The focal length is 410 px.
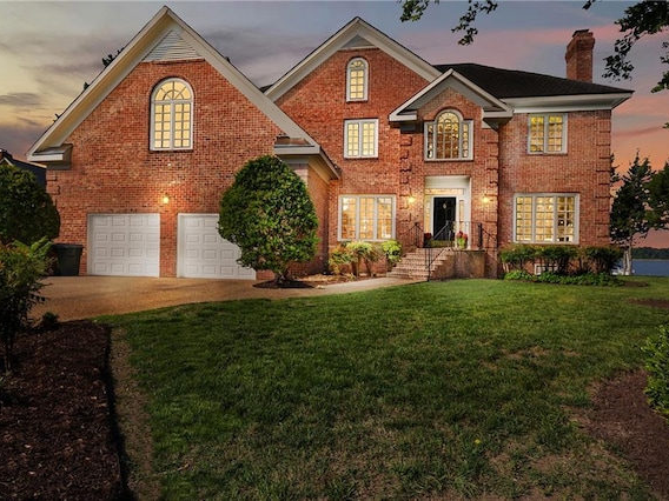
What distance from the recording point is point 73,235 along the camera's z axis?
49.4ft

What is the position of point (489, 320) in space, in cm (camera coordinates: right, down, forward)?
(280, 127, 743)

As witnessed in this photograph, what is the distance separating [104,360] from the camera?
17.5 feet

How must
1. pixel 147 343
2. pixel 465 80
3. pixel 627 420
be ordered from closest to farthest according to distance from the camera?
1. pixel 627 420
2. pixel 147 343
3. pixel 465 80

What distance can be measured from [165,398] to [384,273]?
13.8 metres

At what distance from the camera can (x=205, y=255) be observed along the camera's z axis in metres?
14.4

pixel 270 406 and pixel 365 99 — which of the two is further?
pixel 365 99

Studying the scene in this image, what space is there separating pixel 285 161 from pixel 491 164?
28.8 feet

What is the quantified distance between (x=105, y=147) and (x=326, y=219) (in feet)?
29.3

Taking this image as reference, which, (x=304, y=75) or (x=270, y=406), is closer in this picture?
(x=270, y=406)

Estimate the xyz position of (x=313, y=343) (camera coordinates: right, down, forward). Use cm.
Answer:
(-30, 137, 600)

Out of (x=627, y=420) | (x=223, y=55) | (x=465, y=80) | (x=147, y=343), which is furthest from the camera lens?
(x=465, y=80)

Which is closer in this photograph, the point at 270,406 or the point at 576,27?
the point at 270,406

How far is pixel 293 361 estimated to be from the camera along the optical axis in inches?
209

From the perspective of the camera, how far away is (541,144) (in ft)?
56.6

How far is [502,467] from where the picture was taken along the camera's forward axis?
323cm

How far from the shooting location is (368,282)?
13.1 meters

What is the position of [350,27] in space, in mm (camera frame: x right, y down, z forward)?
(699, -9840, 18121)

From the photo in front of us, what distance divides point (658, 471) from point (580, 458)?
524 mm

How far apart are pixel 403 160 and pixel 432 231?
3405 mm

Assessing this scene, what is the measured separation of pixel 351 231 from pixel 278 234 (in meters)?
7.05

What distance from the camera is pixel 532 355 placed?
5.64 metres

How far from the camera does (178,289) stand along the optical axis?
36.6ft
